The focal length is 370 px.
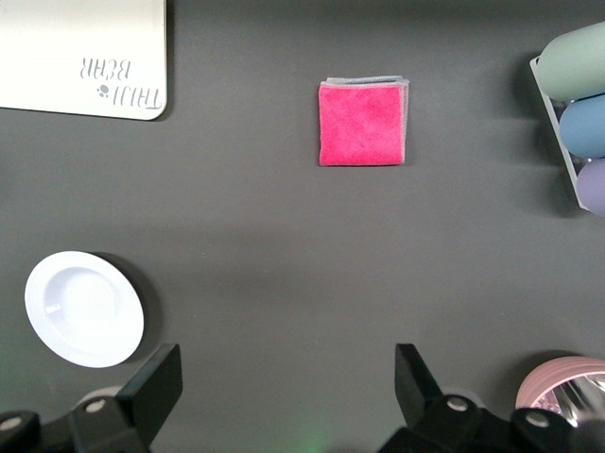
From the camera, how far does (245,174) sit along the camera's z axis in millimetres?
568

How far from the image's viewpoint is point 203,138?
0.56 metres

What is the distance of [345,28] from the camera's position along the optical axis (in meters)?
0.50

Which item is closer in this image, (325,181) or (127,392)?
(127,392)

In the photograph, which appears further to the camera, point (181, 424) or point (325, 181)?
point (181, 424)

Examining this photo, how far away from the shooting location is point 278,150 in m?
0.55

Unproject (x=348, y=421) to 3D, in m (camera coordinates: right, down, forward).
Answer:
(0.076, 0.347, 0.649)

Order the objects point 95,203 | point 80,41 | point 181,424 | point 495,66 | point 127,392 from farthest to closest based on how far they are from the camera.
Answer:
point 181,424
point 95,203
point 80,41
point 495,66
point 127,392

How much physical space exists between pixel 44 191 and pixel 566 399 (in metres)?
0.90

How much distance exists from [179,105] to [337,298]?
39.3 centimetres

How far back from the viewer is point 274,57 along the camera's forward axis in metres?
0.52

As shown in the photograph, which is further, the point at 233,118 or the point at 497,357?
the point at 497,357

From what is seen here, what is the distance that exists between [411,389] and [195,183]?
1.708 feet

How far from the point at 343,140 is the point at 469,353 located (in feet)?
1.31

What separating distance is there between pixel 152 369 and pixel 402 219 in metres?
0.48

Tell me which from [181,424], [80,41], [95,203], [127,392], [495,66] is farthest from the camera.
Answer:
[181,424]

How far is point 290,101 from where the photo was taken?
53.4 cm

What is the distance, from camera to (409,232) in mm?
559

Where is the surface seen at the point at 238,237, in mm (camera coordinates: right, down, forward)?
(-109, 16, 594)

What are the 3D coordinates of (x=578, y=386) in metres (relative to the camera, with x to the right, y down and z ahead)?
(0.404, 0.236, 0.539)

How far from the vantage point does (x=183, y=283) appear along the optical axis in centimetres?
62.7

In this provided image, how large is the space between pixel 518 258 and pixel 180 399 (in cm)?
63.9

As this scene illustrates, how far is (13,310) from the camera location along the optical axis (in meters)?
0.69
